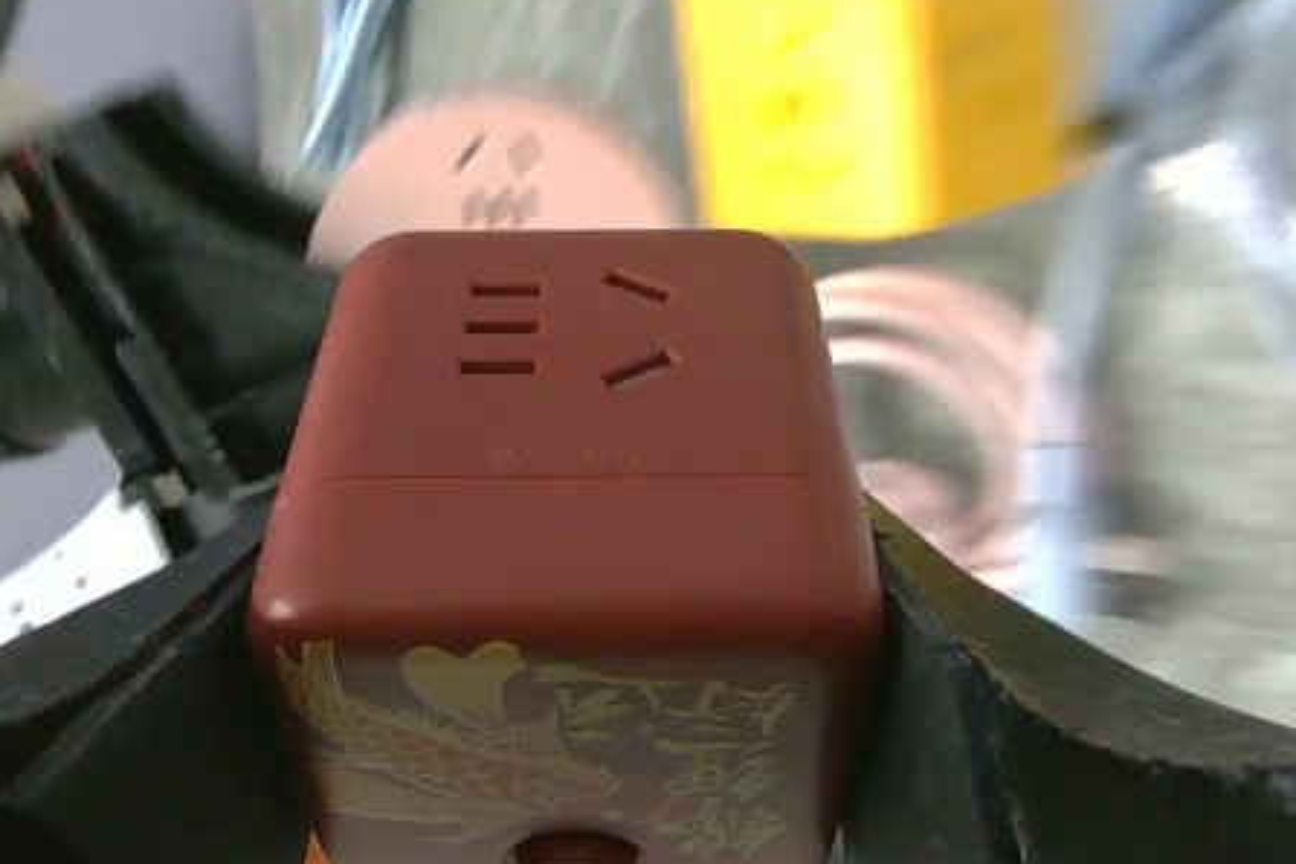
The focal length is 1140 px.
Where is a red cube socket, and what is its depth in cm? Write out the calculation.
Pixel: (572, 601)
Edges: (259, 569), (874, 569)
Apparent size = 874 - 259 = 615 px
Actual size ≈ 5.2 cm
Distance = focal length · actual size / apparent size = 1140 · 5.2 / 615 = 9.6 cm
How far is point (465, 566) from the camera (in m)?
0.095
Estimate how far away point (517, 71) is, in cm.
46.3
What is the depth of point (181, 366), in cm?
27.3
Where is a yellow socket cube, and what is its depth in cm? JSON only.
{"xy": [874, 65], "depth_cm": 21.5}
